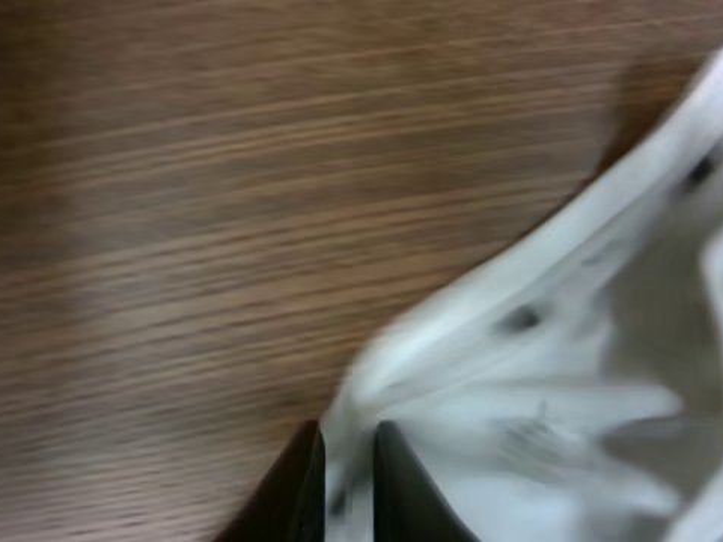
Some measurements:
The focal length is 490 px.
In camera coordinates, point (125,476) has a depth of 107mm.
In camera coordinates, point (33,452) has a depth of 105mm.
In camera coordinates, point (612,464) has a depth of 115mm.
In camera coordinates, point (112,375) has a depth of 106mm.
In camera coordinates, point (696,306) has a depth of 115mm.
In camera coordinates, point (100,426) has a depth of 106mm.
